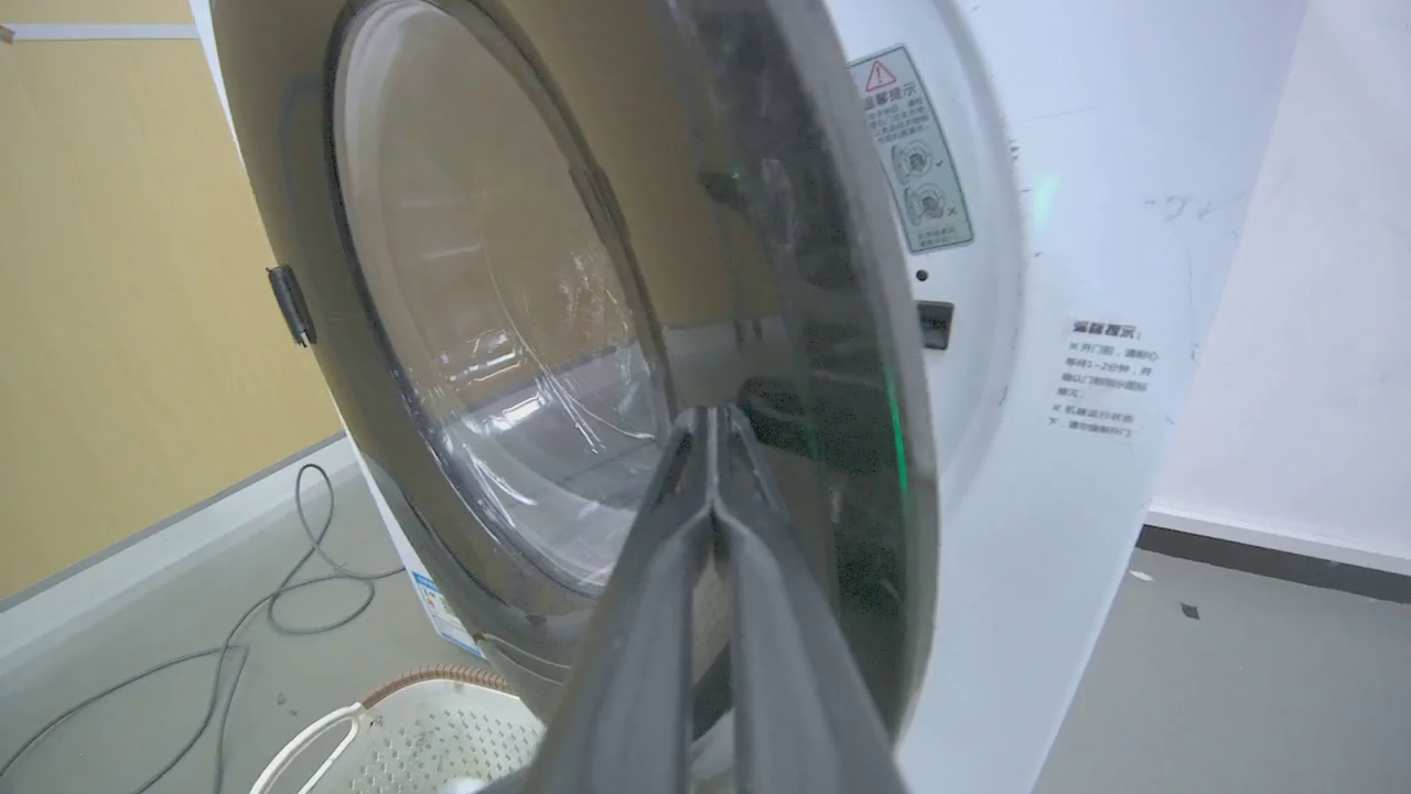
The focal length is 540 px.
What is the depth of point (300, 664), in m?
0.67
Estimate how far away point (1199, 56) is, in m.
0.15
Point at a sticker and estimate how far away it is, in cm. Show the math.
Position in the image: (904, 122)
Opposite edges: (879, 53), (945, 247)
Span in the image = √((945 - 879)² + (247 - 53)²) = 205 px
Real span ≈ 8.0 cm
Distance = focal length × real span / span in the image = 540 × 8.0 / 205 = 21.1 cm
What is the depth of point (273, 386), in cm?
93.8
